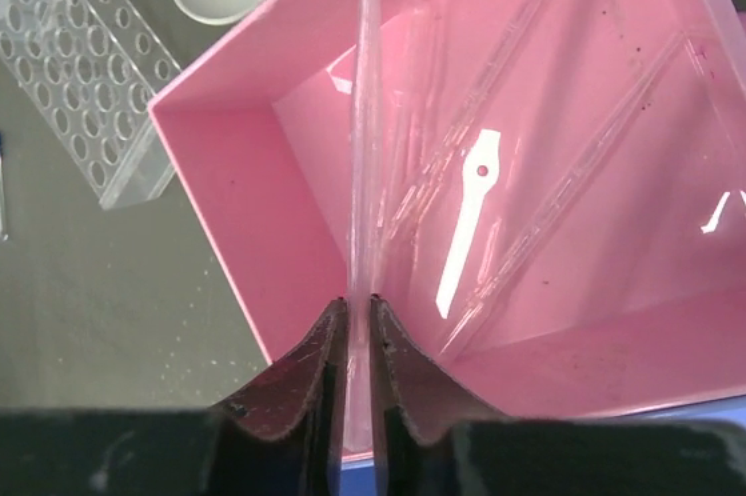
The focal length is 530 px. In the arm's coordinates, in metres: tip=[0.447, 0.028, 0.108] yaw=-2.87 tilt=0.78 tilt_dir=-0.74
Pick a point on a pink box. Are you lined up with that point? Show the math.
Pink box: at (649, 294)
Spot straight below the gripper: (455, 246)
Offset right in the picture ≈ 0.075 m
Offset up in the picture ≈ -0.009 m
Picture right, in the arm's axes = (cos(yaw), sin(yaw)) = (cos(-2.87), sin(-2.87)) = (-0.963, -0.268)
Picture up, in the arm's axes = (-sin(yaw), cos(yaw)) = (0.268, -0.963)
Move = offset right · picture right + offset up · picture up = 0.075 · (-0.963, -0.268) + (-0.009) · (0.268, -0.963) = (-0.075, -0.011) m
Goal = tip + move = (0.447, 0.028) + (-0.075, -0.011) = (0.372, 0.017) m
Distance to move = √((-0.075)² + (-0.011)²) = 0.076 m
Lined up (within 0.02 m)? 0.076 ≥ 0.02, so no
